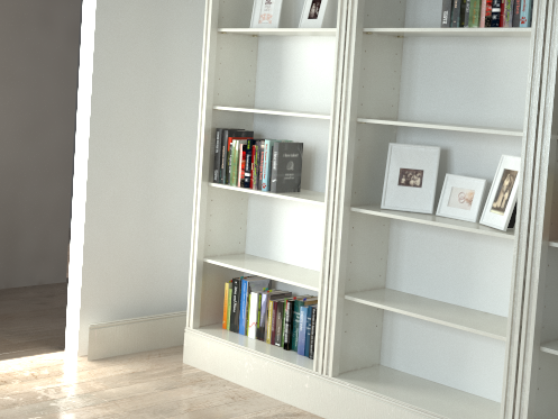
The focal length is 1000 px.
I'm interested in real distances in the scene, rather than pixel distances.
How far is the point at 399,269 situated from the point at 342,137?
729 mm

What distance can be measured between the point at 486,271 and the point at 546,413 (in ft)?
2.22

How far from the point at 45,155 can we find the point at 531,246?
396 centimetres

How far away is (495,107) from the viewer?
4470mm

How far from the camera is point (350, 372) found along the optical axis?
4796 millimetres

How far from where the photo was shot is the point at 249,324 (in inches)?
207

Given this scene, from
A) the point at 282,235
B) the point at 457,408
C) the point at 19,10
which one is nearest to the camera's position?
the point at 457,408

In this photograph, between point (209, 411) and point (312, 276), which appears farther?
point (312, 276)

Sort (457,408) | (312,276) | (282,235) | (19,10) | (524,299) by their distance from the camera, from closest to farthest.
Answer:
(524,299)
(457,408)
(312,276)
(282,235)
(19,10)

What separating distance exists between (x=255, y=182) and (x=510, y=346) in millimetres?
1602

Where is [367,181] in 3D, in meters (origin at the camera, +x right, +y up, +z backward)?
(0.41, 0.13, -4.73)

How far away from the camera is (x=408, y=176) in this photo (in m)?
4.62

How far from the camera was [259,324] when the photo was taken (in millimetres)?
5220

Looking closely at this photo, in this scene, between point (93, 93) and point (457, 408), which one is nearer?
point (457, 408)

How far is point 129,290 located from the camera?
218 inches

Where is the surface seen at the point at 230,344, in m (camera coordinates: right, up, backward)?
(-0.25, -0.69, -5.14)

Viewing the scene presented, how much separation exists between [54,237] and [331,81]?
2.84 metres

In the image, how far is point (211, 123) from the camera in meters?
5.25

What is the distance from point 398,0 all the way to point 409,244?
115 centimetres

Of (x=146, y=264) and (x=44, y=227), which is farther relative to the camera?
(x=44, y=227)

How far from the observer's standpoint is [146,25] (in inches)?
212

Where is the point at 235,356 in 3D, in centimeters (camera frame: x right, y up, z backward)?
(-23, -74, -512)

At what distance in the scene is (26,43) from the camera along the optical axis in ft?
21.9
